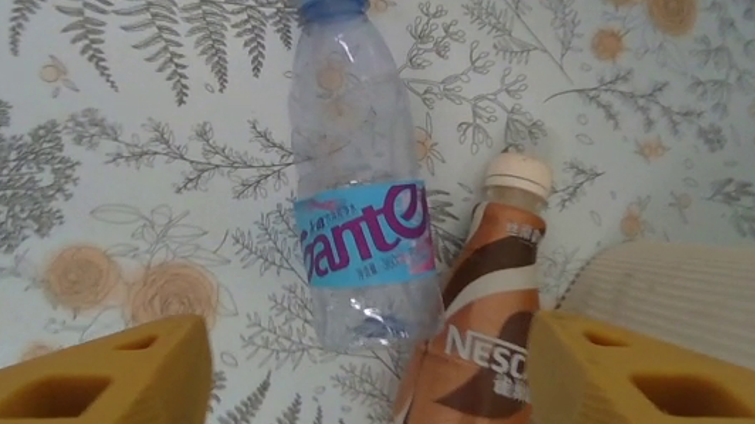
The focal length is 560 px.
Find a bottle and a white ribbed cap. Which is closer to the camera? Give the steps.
Bottle: at (362, 224), depth ≈ 20.9 cm
White ribbed cap: at (514, 170), depth ≈ 27.5 cm
Compare the depths: 20.9 < 27.5
Closer to the camera: bottle
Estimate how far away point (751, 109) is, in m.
0.35
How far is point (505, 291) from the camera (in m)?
0.25
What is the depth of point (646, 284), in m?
0.26
